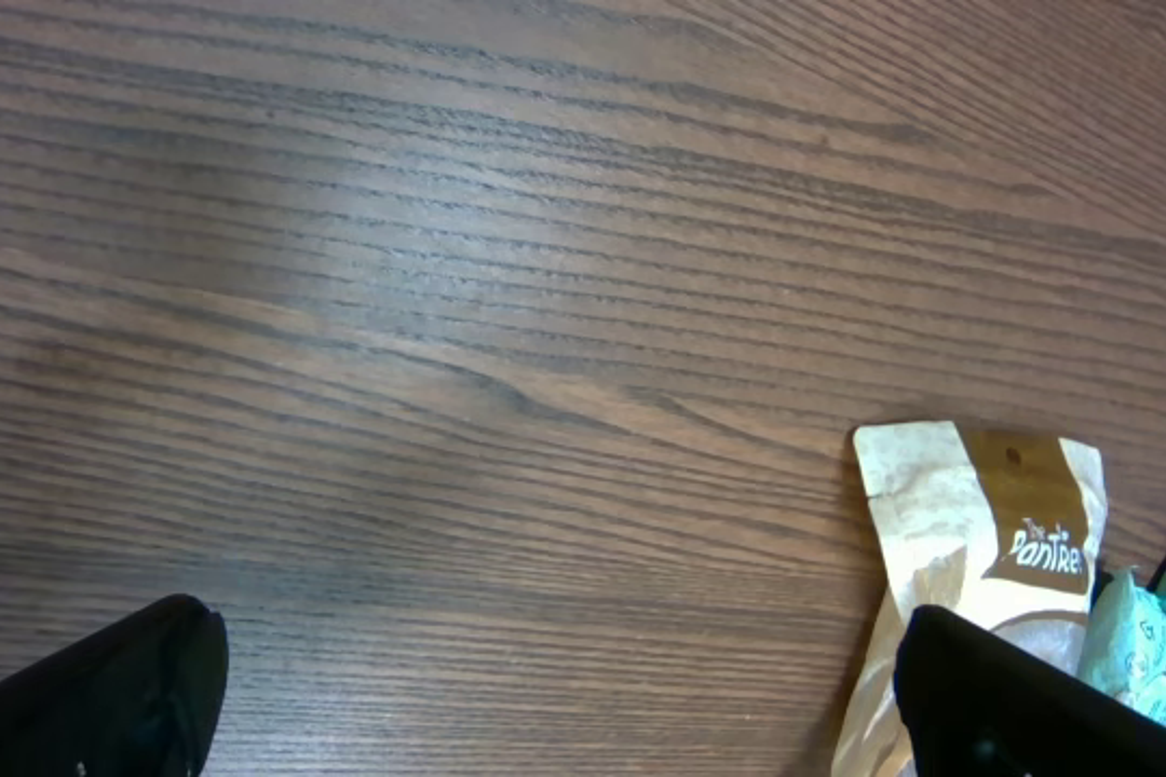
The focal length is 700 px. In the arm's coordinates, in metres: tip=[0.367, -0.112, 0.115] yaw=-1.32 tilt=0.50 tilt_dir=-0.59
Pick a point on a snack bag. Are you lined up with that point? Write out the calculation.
Snack bag: pixel (987, 497)
Where the gripper would land: (392, 451)
Error right in the picture ≈ 0.212 m
Error up in the picture ≈ -0.026 m
Picture right, in the arm's axes = (cos(yaw), sin(yaw)) = (cos(-1.32), sin(-1.32)) = (0.248, -0.969)
Picture up, in the arm's axes = (-sin(yaw), cos(yaw)) = (0.969, 0.248)
Move = error right × picture right + error up × picture up = 0.212 × (0.248, -0.969) + (-0.026) × (0.969, 0.248) = (0.027, -0.212) m
New position = tip + move = (0.367, -0.112) + (0.027, -0.212) = (0.394, -0.324) m
Distance to move = √(0.027² + (-0.212)²) = 0.214 m
Lined up (within 0.02 m)? 0.214 ≥ 0.02, so no
